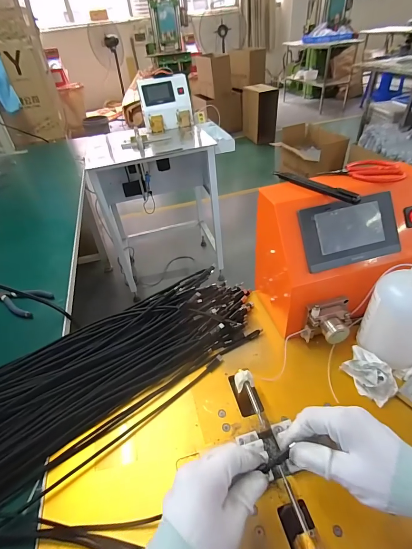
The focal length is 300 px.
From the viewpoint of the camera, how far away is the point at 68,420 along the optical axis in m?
0.38

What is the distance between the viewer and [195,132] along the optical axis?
4.675ft

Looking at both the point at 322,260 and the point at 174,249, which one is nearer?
the point at 322,260

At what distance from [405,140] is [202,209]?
4.263ft

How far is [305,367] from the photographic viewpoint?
16.52 inches

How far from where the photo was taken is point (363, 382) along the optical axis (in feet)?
1.26

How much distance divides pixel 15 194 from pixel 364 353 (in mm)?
1409

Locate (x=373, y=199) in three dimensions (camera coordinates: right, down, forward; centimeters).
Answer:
(22.8, -10.3, 40.3)

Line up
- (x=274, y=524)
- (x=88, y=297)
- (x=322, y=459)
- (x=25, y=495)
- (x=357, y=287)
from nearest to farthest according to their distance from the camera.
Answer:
(x=322, y=459) → (x=274, y=524) → (x=25, y=495) → (x=357, y=287) → (x=88, y=297)

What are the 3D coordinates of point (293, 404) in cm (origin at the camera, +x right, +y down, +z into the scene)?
(11.4, 16.9, 38.4)

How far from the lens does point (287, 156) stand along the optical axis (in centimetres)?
251.7

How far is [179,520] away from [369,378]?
0.931 feet

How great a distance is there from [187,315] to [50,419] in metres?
0.23

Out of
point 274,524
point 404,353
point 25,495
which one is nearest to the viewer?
point 274,524

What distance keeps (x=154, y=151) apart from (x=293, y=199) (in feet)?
3.92

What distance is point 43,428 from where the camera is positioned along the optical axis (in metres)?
0.37

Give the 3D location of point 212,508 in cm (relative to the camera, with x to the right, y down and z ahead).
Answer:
(0.5, 18.2, 22.9)

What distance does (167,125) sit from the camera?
1362 millimetres

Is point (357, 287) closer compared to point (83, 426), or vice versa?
point (83, 426)

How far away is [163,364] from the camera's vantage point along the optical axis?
1.407 feet

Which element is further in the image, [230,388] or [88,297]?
[88,297]

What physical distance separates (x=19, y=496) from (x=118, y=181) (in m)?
1.34

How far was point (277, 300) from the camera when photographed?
51.7 centimetres
